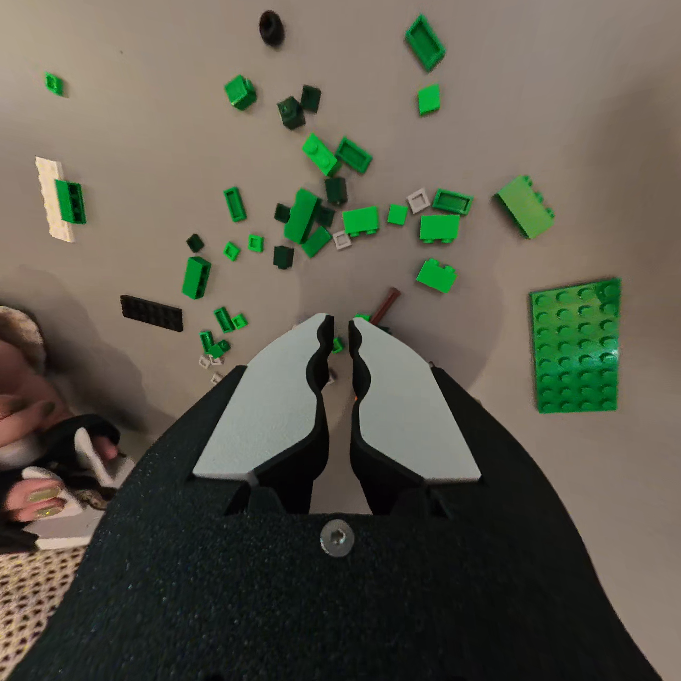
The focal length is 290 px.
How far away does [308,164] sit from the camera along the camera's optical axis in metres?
0.140

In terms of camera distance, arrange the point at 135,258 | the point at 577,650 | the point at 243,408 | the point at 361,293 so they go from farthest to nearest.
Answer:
the point at 135,258, the point at 361,293, the point at 243,408, the point at 577,650

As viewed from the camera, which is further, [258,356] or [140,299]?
[140,299]

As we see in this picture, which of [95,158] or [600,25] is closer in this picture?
[600,25]

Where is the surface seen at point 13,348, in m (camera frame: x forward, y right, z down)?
(0.217, -0.248, 0.006)

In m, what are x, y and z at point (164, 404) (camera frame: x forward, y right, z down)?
(0.235, -0.145, 0.053)

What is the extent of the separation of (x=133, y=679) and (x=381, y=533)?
1.46 inches

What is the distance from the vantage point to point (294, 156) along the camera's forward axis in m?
0.141

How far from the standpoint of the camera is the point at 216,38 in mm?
131

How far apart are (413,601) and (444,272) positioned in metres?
0.121

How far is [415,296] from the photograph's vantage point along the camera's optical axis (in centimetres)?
14.9

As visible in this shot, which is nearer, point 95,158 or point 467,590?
point 467,590

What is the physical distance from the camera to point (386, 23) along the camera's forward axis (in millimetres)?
114

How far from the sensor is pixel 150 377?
0.228 meters

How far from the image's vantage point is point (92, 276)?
0.676 ft

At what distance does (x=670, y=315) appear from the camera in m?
0.122

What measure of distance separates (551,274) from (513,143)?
2.27 inches

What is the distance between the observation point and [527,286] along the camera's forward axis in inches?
5.24

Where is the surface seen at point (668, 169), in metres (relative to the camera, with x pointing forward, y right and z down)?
(0.107, 0.122, -0.064)

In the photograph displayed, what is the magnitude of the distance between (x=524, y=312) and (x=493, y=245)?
3.6 centimetres

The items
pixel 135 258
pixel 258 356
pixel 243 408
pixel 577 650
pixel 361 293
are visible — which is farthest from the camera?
pixel 135 258

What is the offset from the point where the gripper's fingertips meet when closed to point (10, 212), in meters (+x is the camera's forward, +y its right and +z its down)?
(0.062, -0.237, -0.082)

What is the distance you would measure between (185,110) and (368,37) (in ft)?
0.315

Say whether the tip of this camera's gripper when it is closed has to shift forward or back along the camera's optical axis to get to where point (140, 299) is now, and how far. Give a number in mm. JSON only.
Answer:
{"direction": "forward", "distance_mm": 54}

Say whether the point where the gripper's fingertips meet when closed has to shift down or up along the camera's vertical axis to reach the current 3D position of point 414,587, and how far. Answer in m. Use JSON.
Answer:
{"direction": "down", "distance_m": 0.048}

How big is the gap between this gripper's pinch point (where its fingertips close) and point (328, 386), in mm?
57

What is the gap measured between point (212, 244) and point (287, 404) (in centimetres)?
13.2
